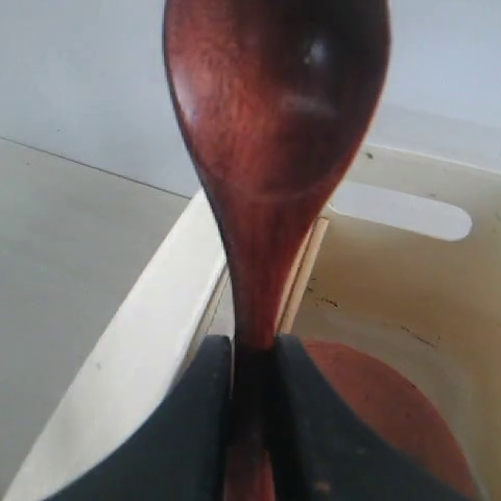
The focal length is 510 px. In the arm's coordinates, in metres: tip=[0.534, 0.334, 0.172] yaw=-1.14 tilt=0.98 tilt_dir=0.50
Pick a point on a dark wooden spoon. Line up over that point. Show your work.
Dark wooden spoon: pixel (271, 156)
Spot straight below the gripper: (253, 374)
Error right in the picture ≈ 0.006 m
Error up in the picture ≈ 0.023 m
Picture right, in the arm's axes = (cos(yaw), sin(yaw)) = (cos(-1.14), sin(-1.14)) = (0.418, -0.909)
Picture up, in the arm's axes = (-sin(yaw), cos(yaw)) = (0.909, 0.418)
Move = error right · picture right + error up · picture up = 0.006 · (0.418, -0.909) + 0.023 · (0.909, 0.418) = (0.023, 0.004) m
Goal = tip + move = (0.534, 0.334) + (0.023, 0.004) = (0.557, 0.338) m
Distance to move = √(0.023² + 0.004²) = 0.023 m
Already lined up (within 0.02 m)? 0.023 ≥ 0.02, so no
